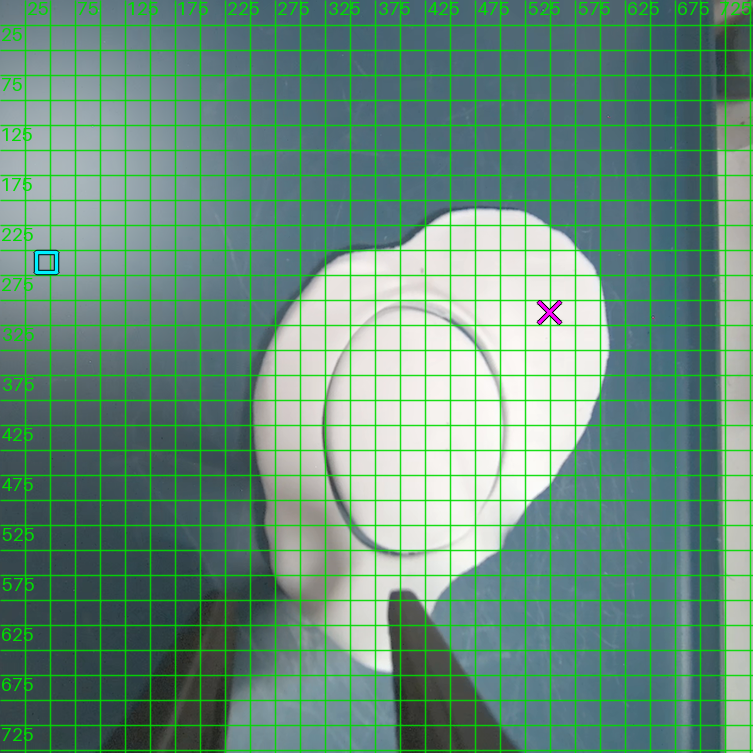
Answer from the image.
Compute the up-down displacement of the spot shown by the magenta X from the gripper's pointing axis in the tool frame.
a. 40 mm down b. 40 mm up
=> b. 40 mm up
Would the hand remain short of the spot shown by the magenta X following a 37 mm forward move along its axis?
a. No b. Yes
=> b. Yes
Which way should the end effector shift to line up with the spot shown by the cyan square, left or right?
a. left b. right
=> a. left
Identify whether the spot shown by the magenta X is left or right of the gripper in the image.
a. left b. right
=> b. right
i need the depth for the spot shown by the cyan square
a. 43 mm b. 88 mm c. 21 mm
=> b. 88 mm
